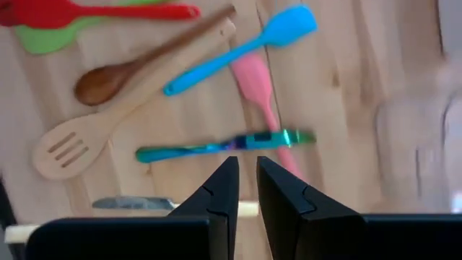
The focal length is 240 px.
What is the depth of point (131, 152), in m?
0.302
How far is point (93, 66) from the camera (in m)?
0.288
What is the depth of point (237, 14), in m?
0.290
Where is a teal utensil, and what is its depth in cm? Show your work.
Position in the image: (265, 140)
Endpoints: (135, 156), (313, 134)
Apparent size = √((313 - 135)² + (156 - 134)²) = 179 px
Physical size ≈ 23.2 cm
Distance from the camera = focal length · physical size / apparent size = 240 · 23.2 / 179 = 31.1 cm
